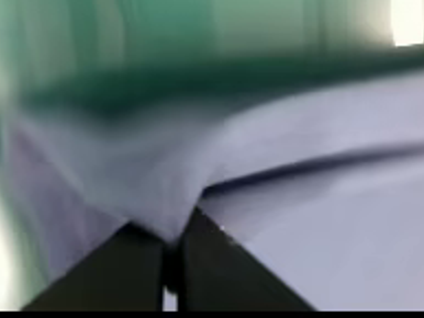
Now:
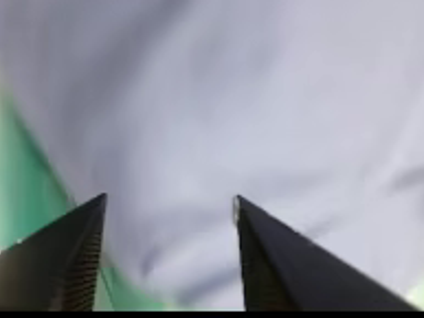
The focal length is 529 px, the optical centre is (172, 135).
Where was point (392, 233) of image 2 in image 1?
out of view
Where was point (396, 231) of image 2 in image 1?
out of view
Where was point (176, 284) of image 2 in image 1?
out of view
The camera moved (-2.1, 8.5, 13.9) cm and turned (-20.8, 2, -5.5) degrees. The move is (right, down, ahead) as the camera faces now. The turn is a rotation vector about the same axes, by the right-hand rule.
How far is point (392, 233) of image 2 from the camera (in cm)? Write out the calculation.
Same point in image 1: out of view, so can't triangulate
Depth by eye: about 37.6 cm
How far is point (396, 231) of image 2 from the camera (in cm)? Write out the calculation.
Same point in image 1: out of view, so can't triangulate
Depth by eye: about 37.6 cm
